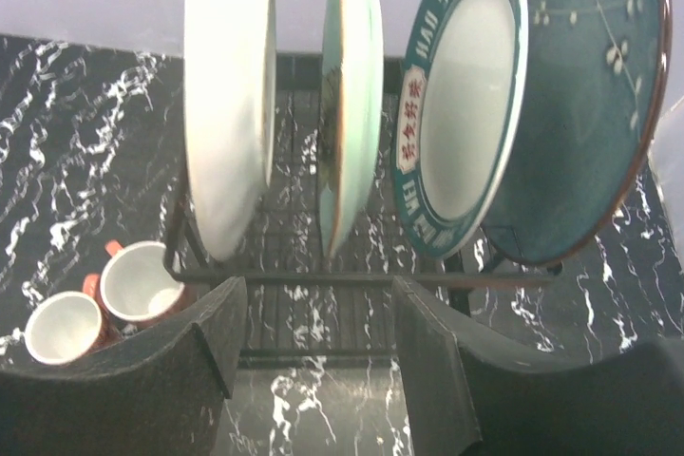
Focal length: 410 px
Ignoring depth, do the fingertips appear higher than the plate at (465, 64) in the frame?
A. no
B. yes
A
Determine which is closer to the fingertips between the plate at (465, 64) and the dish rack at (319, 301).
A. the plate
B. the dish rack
A
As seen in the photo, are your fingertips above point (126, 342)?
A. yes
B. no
A
